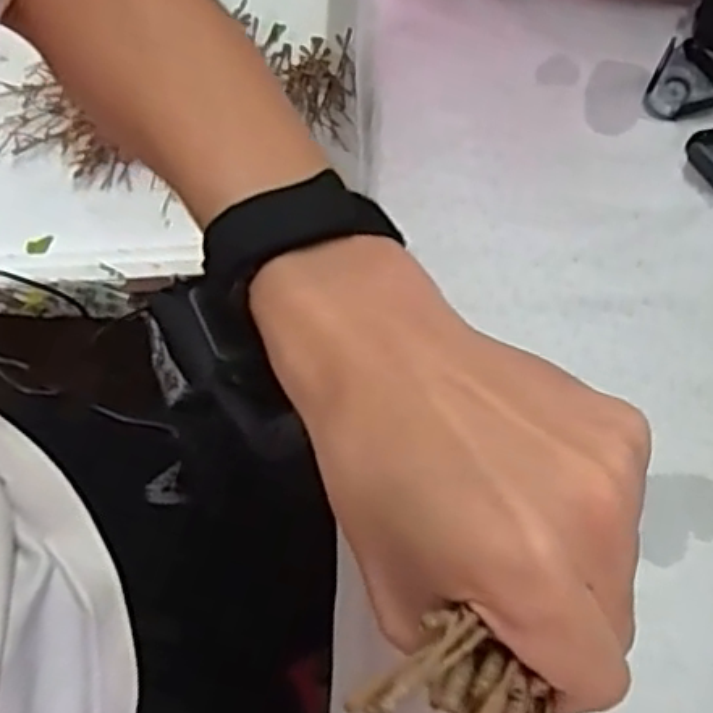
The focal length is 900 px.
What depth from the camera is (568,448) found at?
228 mm

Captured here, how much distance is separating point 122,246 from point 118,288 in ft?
0.211

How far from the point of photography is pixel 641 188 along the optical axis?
40.6 centimetres

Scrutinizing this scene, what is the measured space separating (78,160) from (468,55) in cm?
57.9

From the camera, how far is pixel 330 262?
0.907ft

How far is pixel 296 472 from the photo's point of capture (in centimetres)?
54.0

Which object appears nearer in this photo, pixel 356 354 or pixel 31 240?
pixel 356 354

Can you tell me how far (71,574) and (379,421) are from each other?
0.273 metres

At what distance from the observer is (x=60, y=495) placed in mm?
487

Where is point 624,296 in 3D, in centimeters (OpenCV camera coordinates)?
(12.0, -2.7, 39.0)

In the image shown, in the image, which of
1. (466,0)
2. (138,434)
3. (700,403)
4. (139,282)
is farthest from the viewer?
(139,282)

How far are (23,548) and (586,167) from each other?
0.325m

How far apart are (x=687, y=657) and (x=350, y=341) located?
7.46 inches

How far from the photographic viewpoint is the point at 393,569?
0.790 ft

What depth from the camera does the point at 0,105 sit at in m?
0.937

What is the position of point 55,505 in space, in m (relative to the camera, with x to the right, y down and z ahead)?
(-0.149, 0.074, 0.485)

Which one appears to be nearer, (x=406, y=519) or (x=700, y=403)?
(x=406, y=519)

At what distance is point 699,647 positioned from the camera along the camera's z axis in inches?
13.32

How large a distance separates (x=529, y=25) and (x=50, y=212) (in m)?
0.600

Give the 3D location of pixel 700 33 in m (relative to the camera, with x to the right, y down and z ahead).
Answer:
(0.171, -0.161, 0.421)

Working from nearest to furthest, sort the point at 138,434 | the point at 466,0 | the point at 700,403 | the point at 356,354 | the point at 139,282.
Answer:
the point at 356,354 < the point at 700,403 < the point at 466,0 < the point at 138,434 < the point at 139,282

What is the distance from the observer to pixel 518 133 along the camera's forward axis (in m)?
0.427

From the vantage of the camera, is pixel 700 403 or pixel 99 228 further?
pixel 99 228
